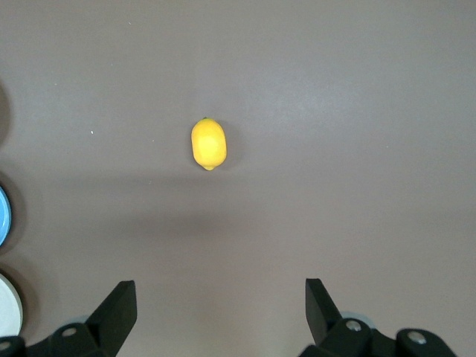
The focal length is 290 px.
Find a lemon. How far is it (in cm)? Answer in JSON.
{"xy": [209, 143], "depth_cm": 48.5}
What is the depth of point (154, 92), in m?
0.534
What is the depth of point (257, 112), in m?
0.536
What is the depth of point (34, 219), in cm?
57.6
